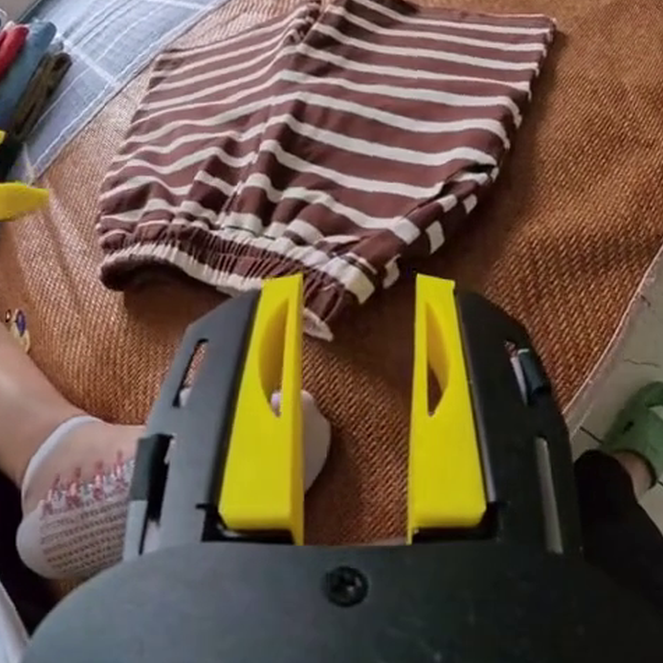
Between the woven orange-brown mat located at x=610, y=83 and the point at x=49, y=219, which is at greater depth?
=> The point at x=49, y=219 sits farther back.
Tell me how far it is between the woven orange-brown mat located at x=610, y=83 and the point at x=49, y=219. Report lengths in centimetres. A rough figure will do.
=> Around 68 cm, point to point.
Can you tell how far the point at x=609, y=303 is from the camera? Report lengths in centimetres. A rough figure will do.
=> It's roughly 22 cm from the lens.
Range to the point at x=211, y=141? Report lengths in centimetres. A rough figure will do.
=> Roughly 37 cm.
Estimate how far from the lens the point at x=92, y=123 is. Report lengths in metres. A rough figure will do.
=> Roughly 0.51 m from the viewpoint.
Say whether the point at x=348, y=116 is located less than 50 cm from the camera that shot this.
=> yes
